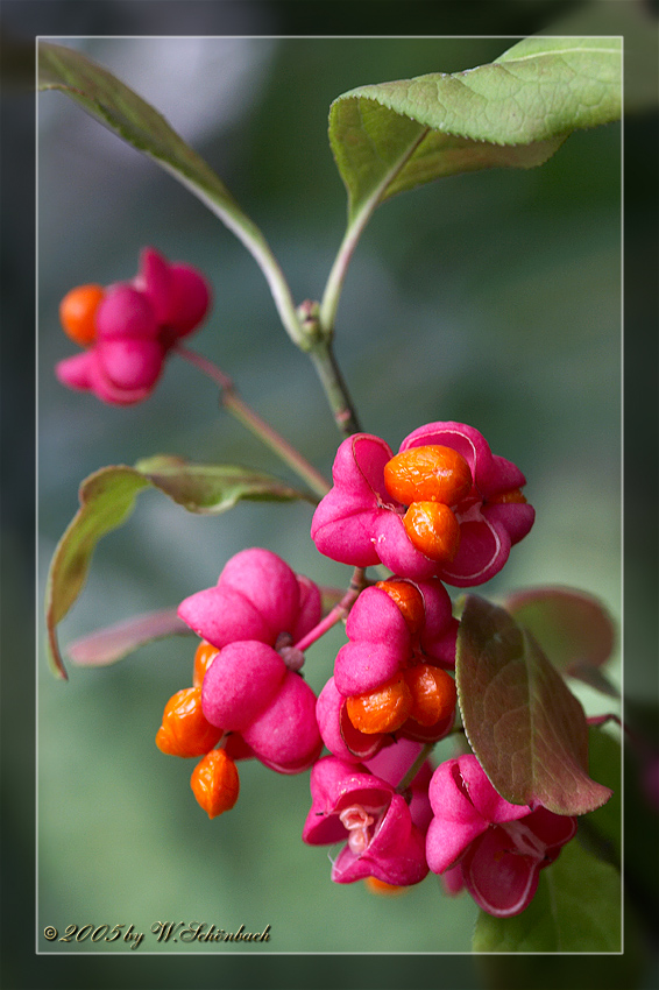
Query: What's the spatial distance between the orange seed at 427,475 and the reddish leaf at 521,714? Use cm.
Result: 2.0 centimeters
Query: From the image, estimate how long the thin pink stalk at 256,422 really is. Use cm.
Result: 2.0 centimeters
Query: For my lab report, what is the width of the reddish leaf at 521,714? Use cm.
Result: 0.8 centimeters
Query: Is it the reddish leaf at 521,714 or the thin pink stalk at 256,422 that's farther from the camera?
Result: the thin pink stalk
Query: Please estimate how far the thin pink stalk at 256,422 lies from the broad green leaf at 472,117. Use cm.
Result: 3.8 centimeters
